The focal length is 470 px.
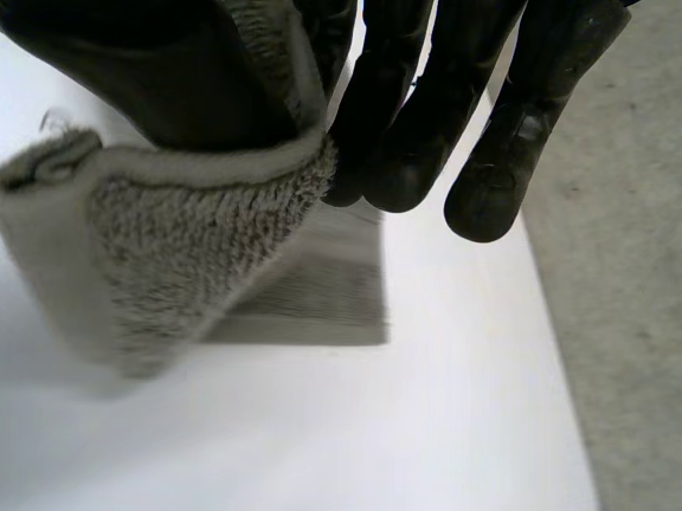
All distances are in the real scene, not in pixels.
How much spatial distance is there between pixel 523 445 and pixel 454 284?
0.662 feet

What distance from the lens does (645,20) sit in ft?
1.813

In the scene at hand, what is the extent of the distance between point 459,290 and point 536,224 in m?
0.200

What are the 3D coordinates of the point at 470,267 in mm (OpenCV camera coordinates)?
(156, 15, 564)

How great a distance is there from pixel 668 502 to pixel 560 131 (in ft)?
1.576

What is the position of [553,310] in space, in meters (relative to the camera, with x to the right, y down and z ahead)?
(0.294, 0.076, 0.650)

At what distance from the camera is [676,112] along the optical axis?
0.539 m

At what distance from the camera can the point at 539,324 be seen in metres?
0.628

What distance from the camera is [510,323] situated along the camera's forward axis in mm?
588

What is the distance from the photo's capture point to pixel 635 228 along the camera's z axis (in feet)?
1.890

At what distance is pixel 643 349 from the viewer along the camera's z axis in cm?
58.0

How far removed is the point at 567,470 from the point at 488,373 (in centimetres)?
18.9

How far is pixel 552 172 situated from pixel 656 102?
141 mm

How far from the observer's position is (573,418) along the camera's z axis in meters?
0.630

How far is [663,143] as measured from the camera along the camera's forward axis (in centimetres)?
55.0

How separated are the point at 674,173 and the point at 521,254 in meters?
0.198

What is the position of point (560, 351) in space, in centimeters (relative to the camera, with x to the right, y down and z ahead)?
(30.2, 13.3, 64.7)

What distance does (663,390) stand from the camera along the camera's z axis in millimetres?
569
